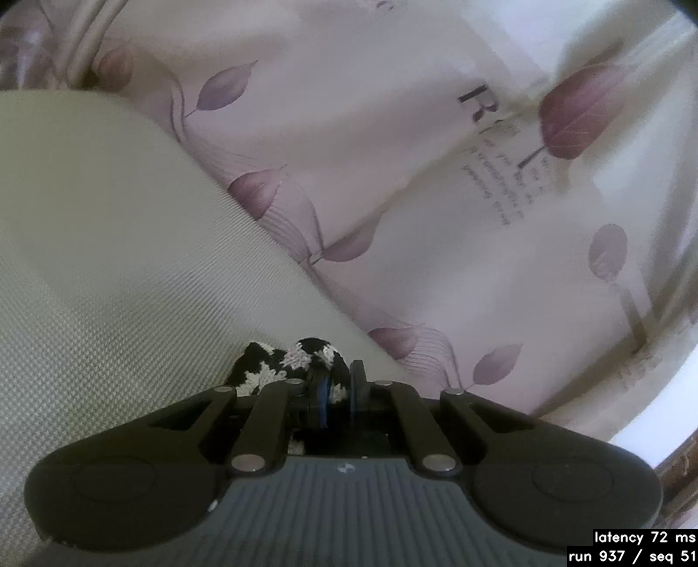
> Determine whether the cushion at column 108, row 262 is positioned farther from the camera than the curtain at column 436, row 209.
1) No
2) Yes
1
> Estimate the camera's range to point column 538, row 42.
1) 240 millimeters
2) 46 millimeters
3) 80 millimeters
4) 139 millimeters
1
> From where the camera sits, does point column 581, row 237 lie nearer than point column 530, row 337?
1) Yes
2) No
1
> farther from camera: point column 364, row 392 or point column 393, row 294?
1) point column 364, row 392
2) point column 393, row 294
2
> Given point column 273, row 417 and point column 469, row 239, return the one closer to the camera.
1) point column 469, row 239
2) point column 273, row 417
2
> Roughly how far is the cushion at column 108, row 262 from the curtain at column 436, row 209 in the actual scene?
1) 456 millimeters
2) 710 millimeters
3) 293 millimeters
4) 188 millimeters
3
